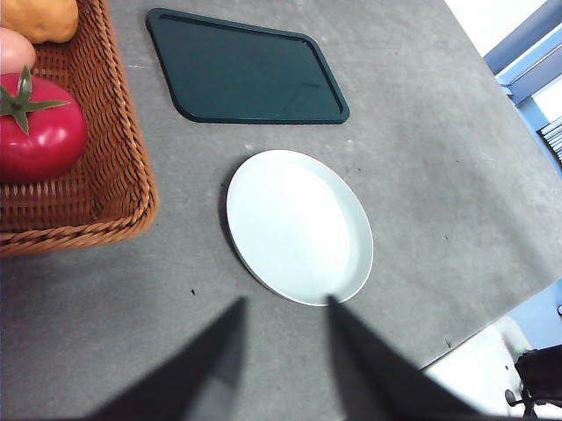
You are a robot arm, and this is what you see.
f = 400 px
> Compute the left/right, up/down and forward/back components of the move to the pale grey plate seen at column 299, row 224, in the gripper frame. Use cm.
Right by 1.2 centimeters, then down by 9.9 centimeters, then forward by 30.9 centimeters
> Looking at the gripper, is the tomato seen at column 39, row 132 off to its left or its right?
Left
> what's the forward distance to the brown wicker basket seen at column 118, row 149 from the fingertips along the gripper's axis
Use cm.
21.5 centimeters
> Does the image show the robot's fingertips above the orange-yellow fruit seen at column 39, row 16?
No
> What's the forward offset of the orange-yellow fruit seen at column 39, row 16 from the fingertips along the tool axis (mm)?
273 millimeters
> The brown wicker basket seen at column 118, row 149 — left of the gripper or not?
Yes
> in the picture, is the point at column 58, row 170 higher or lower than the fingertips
Higher
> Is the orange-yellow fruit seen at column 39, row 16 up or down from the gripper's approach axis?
Up
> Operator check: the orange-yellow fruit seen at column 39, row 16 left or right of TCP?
Left
